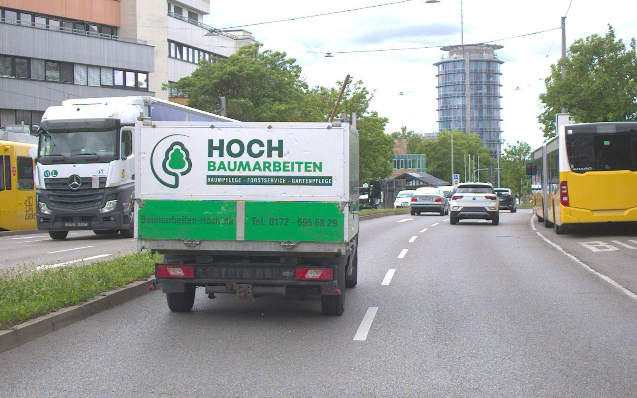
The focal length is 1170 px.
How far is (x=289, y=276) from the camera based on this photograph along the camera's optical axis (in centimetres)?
1160

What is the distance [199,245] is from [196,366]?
192cm

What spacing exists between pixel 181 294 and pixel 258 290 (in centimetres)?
100

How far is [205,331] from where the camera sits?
11.8 metres

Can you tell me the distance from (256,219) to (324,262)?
0.88 metres

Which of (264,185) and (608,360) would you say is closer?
(608,360)

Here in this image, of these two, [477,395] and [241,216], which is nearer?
[477,395]

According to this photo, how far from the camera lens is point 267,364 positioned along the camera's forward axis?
9751 millimetres

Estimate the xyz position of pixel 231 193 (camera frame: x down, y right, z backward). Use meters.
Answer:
(-0.05, -0.83, -11.26)

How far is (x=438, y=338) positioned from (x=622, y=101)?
37.8 meters

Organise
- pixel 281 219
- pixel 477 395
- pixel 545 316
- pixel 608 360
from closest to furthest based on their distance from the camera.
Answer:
1. pixel 477 395
2. pixel 608 360
3. pixel 281 219
4. pixel 545 316

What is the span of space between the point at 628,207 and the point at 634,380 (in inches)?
891

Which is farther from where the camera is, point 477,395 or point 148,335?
point 148,335

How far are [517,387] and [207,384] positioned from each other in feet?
7.75

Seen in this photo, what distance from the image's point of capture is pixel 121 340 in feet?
36.0

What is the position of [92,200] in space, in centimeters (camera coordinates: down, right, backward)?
(3, -618, -3212)

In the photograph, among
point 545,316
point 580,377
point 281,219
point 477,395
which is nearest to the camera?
point 477,395

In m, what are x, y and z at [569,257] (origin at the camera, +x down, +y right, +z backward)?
(1.18, 5.13, -24.00)

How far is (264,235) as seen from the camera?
36.8 feet

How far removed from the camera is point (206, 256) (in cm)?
1131

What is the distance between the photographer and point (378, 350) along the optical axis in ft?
34.7

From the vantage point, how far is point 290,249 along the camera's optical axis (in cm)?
1125

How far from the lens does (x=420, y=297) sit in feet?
50.7
